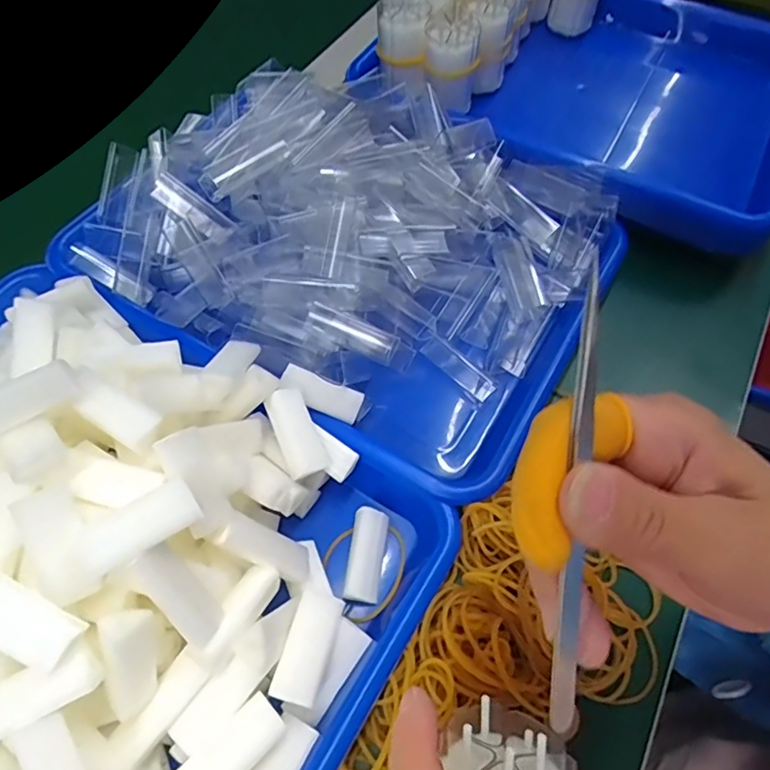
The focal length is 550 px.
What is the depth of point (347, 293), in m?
0.33
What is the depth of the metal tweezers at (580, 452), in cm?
15.7
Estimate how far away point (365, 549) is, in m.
0.28
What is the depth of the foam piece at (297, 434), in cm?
28.5
